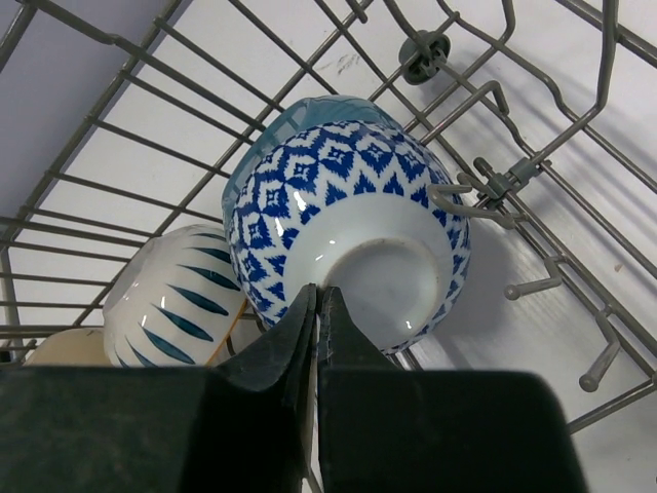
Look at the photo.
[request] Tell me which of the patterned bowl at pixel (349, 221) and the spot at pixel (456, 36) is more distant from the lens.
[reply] spot at pixel (456, 36)
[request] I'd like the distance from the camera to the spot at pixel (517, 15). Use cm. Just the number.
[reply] 26.4
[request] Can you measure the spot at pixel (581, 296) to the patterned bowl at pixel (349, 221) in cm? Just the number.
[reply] 14.3
